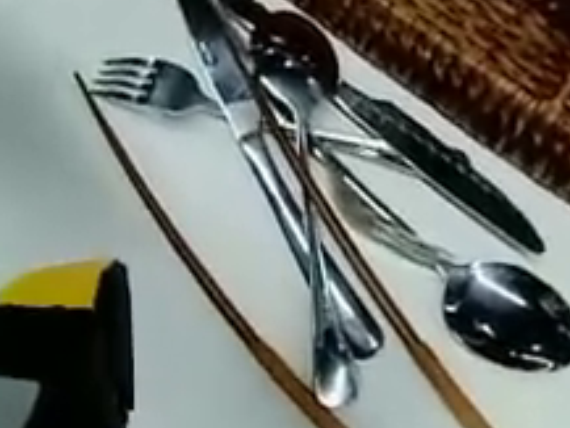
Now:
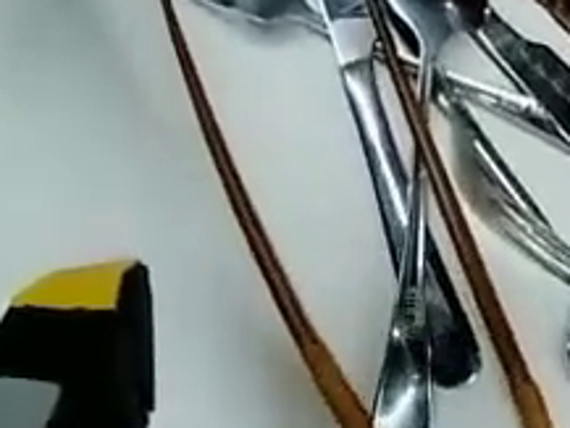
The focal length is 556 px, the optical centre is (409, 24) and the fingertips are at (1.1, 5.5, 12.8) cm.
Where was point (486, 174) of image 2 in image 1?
[359, 201]
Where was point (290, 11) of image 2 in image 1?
[193, 103]
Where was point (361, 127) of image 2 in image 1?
[261, 182]
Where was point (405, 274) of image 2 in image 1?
[315, 284]
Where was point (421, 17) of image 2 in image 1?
[292, 93]
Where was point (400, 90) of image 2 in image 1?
[285, 150]
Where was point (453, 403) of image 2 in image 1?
[370, 370]
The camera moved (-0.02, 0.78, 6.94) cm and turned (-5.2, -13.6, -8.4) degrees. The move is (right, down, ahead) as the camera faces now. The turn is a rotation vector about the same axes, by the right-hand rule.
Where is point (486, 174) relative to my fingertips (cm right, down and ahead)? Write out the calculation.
Same point in image 1: (359, 201)
Lens distortion: too large to triangulate
Depth by eye ~ 18.0 cm
Right of the camera ~ 2.6 cm
Down from the camera ~ 5.0 cm
Offset = (right, down, depth) - fingertips = (2.6, 5.0, 18.0) - (1.1, 5.5, 12.8) = (1.5, -0.5, 5.2) cm
If I closed now, would that point be between the fingertips? no
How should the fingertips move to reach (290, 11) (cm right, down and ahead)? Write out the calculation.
Same point in image 1: (193, 103)
Lens distortion: too large to triangulate
Depth by eye ~ 20.5 cm
Right of the camera = (x - centre x) * depth / focal length = (290 - 409) * 20.5 / 556 = -4.4 cm
Down from the camera = (y - centre y) * depth / focal length = (11 - 24) * 20.5 / 556 = -0.5 cm
Offset = (right, down, depth) - fingertips = (-4.4, -0.5, 20.5) - (1.1, 5.5, 12.8) = (-5.5, -6.0, 7.7) cm
If I closed now, would that point be between the fingertips? no
